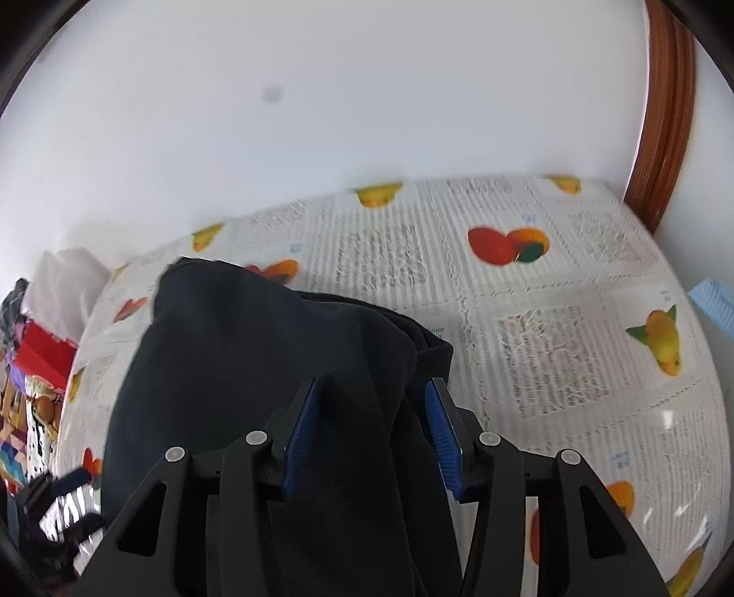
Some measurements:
The spot at pixel column 320, row 121 is at a depth of 25.5 cm.
The spot at pixel column 512, row 416 is at a depth of 16.3 cm.
The spot at pixel column 533, row 111 is at a depth of 22.7 cm.
The spot at pixel column 490, row 461 is at a depth of 6.7 cm.
